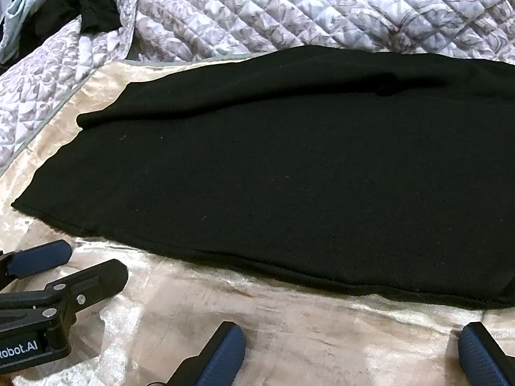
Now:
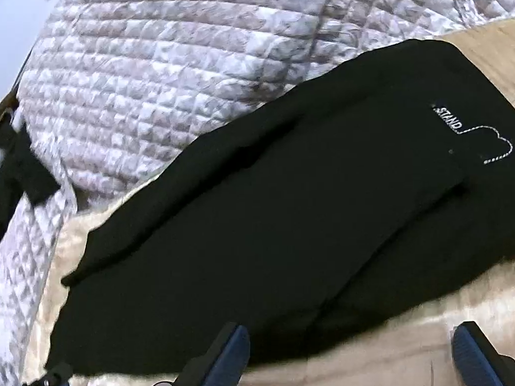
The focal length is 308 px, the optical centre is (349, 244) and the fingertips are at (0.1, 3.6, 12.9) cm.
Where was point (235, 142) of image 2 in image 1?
[383, 67]
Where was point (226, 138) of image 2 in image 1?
[365, 59]
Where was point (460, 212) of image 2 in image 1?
out of view
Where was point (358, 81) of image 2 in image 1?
out of view
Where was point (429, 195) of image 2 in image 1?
out of view
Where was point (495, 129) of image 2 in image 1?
out of view
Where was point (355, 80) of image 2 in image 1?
out of view
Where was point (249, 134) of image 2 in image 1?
[399, 69]
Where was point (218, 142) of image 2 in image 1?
[354, 58]
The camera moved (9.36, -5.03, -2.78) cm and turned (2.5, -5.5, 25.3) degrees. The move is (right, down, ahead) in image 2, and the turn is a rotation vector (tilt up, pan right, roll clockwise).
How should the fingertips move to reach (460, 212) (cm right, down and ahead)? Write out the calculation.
In image 1: out of view, so can't triangulate
Estimated depth: about 13.9 cm
Right of the camera: about 5.3 cm
Down from the camera: about -1.5 cm
From the fingertips = (right, down, depth) - fingertips = (5.3, -1.5, 13.9) - (0.1, 3.6, 12.9) = (5.2, -5.1, 1.0) cm
Between the fingers? no
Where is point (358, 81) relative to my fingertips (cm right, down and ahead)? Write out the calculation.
In image 1: out of view, so can't triangulate
Estimated depth: about 24.9 cm
Right of the camera: about 0.8 cm
Down from the camera: about -14.7 cm
From the fingertips = (right, down, depth) - fingertips = (0.8, -14.7, 24.9) - (0.1, 3.6, 12.9) = (0.7, -18.3, 12.0) cm
Between the fingers? no
